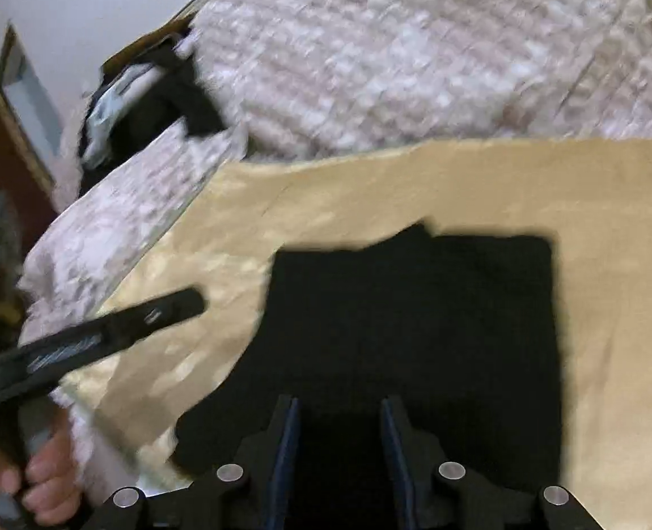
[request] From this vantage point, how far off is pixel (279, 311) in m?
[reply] I'd say 0.226 meters.
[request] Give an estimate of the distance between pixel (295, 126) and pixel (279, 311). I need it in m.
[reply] The distance is about 0.443 meters.
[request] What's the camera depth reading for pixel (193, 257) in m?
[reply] Pixel (193, 257) sits about 0.443 meters away.
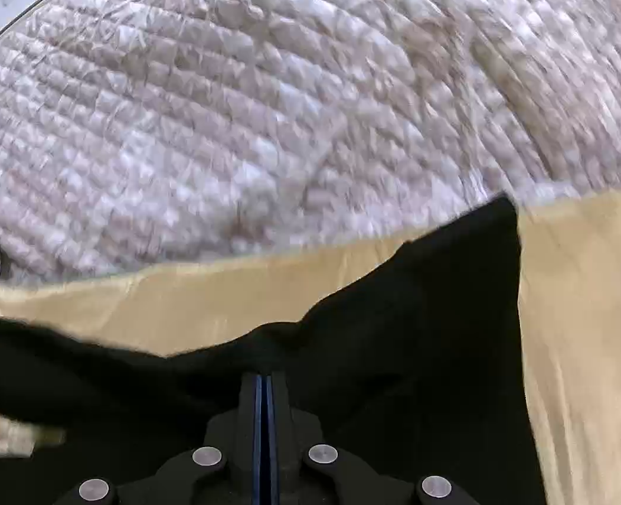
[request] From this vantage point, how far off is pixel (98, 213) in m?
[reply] I'd say 0.454 meters.
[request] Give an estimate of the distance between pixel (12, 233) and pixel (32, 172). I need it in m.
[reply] The distance is about 0.118 meters.
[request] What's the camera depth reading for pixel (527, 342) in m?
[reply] Pixel (527, 342) sits about 0.238 meters away.
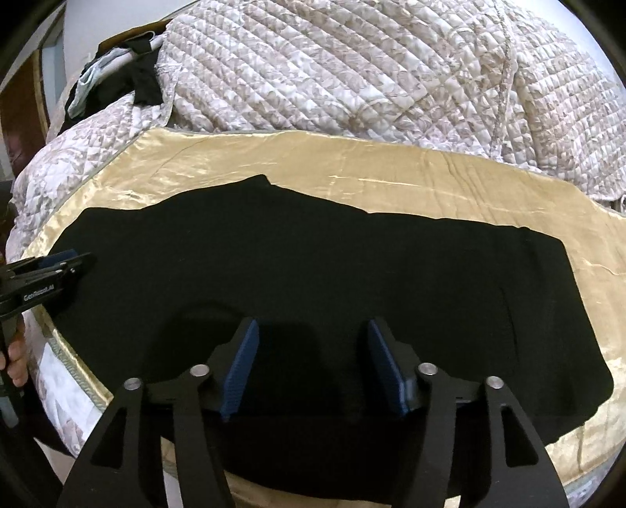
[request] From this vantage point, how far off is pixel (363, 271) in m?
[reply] I'd say 0.147 meters.
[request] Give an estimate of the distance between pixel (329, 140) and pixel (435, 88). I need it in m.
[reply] The distance is about 0.230 meters.
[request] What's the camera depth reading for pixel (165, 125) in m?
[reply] Pixel (165, 125) sits about 0.448 meters away.
